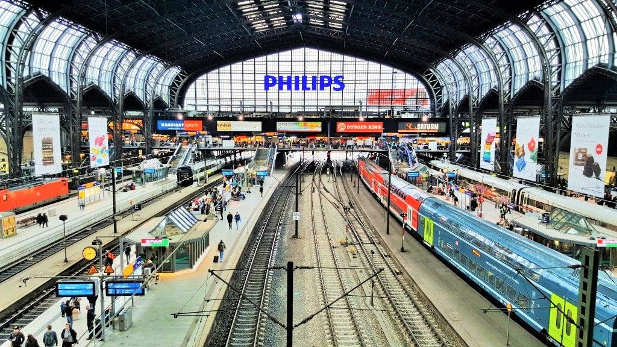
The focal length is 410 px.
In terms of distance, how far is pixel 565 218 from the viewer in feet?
65.5

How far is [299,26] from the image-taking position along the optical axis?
68438 mm

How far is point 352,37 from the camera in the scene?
69.4 m

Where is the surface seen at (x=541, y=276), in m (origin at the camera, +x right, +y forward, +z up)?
(8.11, 14.20, -3.60)

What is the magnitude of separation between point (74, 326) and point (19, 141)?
1343 inches

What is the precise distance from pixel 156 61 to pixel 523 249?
74.3 meters

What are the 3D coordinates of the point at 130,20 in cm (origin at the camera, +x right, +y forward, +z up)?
(-2206, 5053, 1900)

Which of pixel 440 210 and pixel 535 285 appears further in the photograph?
pixel 440 210

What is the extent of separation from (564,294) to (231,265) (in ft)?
49.5

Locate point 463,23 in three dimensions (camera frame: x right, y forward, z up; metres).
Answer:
(18.96, 49.84, 18.37)

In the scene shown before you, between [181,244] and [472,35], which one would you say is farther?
[472,35]

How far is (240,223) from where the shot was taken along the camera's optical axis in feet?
105

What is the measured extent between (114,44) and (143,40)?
3.96 m

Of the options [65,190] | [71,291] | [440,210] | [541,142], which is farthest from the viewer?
[541,142]

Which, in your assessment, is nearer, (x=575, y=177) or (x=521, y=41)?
(x=575, y=177)

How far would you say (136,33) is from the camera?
55.5 meters

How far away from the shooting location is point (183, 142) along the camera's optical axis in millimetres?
76125

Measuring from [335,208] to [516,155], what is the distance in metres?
17.4

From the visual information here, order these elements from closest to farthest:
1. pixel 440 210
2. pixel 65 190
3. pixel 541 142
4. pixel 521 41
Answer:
pixel 440 210
pixel 65 190
pixel 521 41
pixel 541 142

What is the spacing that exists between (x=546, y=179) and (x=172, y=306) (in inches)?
1468

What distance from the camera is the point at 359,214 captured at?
39.1m

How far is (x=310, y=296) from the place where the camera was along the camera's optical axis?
19.4 metres

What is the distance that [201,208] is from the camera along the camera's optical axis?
35562 millimetres
